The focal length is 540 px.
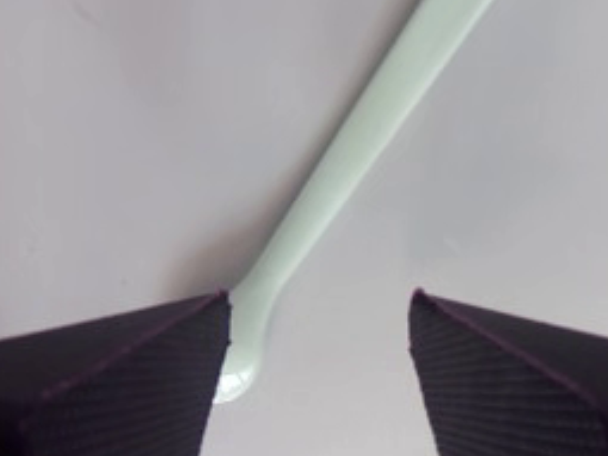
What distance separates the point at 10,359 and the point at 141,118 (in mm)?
77

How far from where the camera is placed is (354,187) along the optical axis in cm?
12.5

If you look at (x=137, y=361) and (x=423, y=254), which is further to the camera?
(x=423, y=254)

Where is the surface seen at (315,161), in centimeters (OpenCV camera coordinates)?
(0.3, -1.5, 12.5)

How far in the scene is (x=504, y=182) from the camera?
0.120m

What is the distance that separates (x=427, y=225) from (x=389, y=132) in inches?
0.95

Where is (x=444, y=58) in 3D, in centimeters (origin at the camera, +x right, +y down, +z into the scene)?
(3.1, -3.7, 11.1)

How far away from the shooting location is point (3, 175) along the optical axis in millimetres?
140

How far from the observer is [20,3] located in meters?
0.123

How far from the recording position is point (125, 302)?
0.480 ft

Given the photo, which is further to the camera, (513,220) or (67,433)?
(513,220)

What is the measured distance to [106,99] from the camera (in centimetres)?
12.8

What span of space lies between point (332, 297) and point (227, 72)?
60 mm

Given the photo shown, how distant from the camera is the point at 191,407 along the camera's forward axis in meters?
0.110

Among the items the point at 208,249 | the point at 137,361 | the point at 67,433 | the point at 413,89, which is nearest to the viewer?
the point at 67,433

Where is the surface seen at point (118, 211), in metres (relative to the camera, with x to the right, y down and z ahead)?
(-0.049, -0.004, 0.137)

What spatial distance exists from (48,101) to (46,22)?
0.069ft

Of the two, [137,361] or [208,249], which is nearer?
[137,361]

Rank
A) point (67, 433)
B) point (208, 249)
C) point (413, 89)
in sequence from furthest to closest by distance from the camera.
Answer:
point (208, 249) > point (413, 89) > point (67, 433)

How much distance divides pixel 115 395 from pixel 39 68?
97 mm

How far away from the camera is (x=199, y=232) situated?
0.444 feet

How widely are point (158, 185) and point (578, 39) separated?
107 mm

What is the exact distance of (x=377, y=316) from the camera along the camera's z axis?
0.136m
